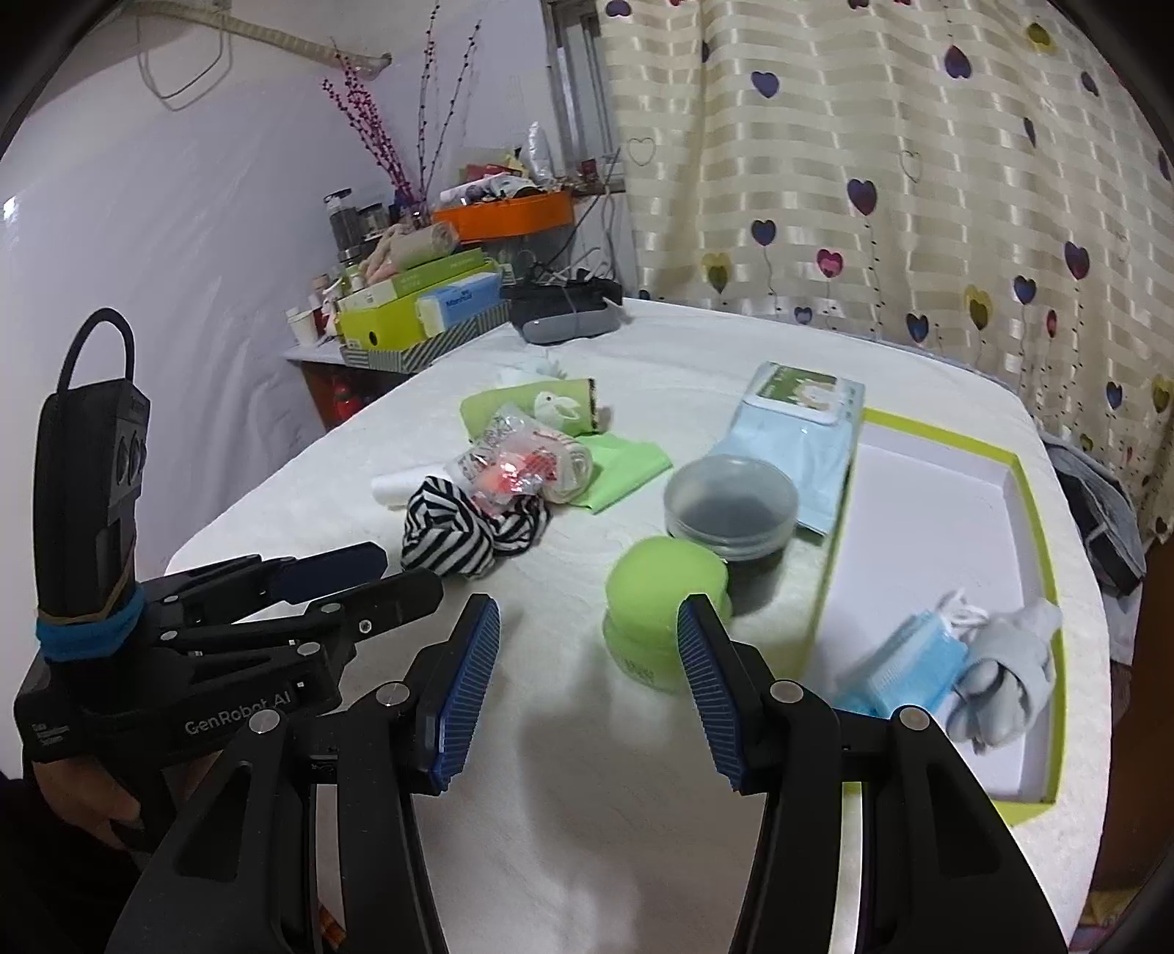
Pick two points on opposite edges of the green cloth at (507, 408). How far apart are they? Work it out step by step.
True size: about 11.0 cm
Edge pixels: (459, 410), (595, 407)
Size in pixels = sqrt((595 - 459)^2 + (410 - 407)^2) = 136 px
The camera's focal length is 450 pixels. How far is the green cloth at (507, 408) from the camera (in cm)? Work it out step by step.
Distance = focal length * true size / size in pixels = 450 * 11.0 / 136 = 36.4 cm
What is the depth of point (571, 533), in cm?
29.7
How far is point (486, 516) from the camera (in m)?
0.291
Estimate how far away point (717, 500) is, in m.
0.221
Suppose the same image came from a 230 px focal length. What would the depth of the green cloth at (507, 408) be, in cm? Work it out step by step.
Distance = focal length * true size / size in pixels = 230 * 11.0 / 136 = 18.6 cm
